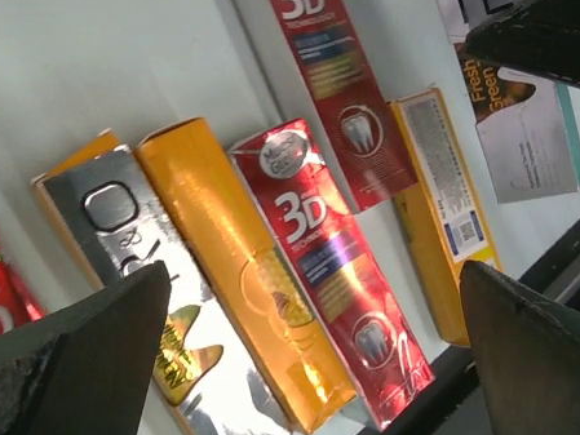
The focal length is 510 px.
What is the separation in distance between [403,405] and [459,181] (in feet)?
0.530

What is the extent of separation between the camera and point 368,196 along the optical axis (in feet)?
1.071

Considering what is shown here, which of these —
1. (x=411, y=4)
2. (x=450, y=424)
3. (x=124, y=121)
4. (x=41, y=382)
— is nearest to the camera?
(x=41, y=382)

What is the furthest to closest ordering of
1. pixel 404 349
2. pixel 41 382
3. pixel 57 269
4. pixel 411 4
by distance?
pixel 411 4 > pixel 404 349 > pixel 57 269 > pixel 41 382

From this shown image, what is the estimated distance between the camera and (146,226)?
0.867ft

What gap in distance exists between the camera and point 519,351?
10.4 centimetres

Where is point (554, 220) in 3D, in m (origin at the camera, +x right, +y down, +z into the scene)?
(0.253, 0.003, 0.466)

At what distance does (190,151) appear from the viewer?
0.272 m

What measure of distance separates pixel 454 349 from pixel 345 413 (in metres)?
0.116

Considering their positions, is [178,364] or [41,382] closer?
[41,382]

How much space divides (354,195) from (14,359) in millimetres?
257

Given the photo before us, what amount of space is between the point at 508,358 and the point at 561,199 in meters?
0.424

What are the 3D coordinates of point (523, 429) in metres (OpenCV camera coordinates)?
(0.049, 0.044, 0.102)

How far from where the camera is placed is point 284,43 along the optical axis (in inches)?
12.39

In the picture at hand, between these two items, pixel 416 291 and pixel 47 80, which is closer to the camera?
pixel 47 80

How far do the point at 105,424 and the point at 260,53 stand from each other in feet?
0.919

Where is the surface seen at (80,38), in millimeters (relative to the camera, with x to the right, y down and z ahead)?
(-122, -105, 299)

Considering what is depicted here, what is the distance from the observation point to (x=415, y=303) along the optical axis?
384mm

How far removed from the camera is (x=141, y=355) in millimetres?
130

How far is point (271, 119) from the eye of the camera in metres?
0.347

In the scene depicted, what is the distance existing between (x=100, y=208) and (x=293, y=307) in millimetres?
116

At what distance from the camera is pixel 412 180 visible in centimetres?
34.4

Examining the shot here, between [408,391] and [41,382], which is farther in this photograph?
[408,391]
